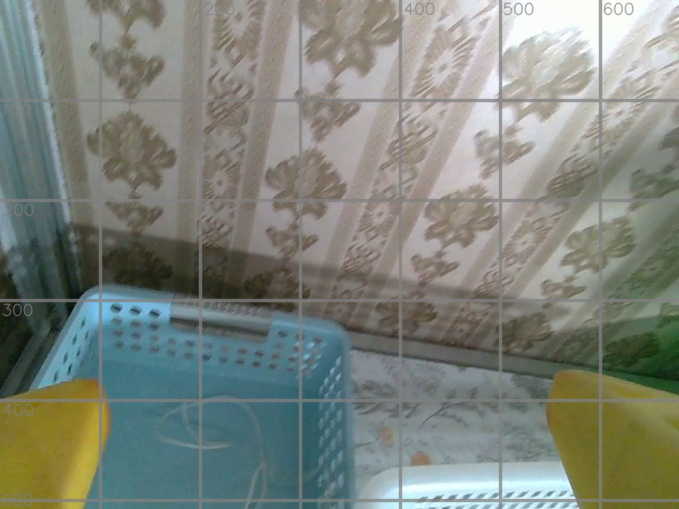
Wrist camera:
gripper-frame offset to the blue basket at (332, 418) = right 0.8 centimetres, then down 20.5 centimetres, then forward 17.8 centimetres
